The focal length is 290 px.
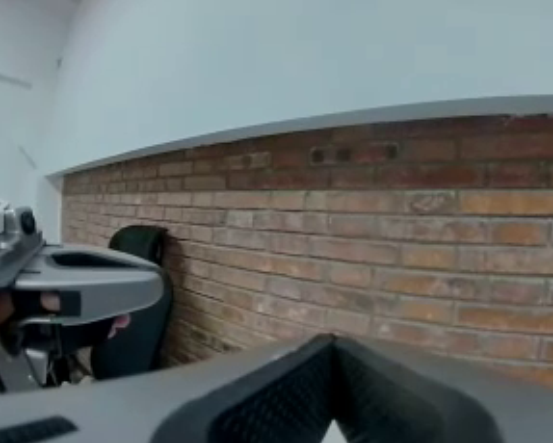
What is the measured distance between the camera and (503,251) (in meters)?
0.445

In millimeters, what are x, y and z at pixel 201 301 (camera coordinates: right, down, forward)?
(-254, 265, 983)

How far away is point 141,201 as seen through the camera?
4.058ft

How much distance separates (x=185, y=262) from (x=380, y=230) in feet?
2.293

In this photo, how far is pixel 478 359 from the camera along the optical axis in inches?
18.49

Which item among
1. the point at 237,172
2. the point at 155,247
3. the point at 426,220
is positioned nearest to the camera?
the point at 426,220

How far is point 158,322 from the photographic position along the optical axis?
34.06 inches

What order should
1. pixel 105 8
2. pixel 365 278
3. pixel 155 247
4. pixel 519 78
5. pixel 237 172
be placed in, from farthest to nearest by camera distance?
pixel 105 8 → pixel 155 247 → pixel 237 172 → pixel 365 278 → pixel 519 78

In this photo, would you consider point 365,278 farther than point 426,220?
Yes

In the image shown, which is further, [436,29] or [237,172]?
[237,172]

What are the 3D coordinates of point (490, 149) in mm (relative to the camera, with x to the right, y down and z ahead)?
(411, -140, 455)

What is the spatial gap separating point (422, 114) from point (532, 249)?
33.9 centimetres

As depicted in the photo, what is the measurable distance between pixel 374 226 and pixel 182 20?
91.6 cm

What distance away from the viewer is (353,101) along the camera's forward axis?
49.6 cm

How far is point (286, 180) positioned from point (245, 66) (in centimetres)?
30.4

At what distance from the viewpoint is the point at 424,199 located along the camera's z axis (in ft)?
1.784

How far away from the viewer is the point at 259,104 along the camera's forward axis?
63.9 cm

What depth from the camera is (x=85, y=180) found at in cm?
173.0

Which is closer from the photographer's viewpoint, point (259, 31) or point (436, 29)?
point (436, 29)

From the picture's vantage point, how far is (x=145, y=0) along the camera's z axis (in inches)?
43.09

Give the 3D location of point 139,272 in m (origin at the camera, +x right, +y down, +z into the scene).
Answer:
(-0.105, 0.039, 0.224)

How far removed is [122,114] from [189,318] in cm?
80.8

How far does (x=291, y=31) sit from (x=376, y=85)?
26.5 cm
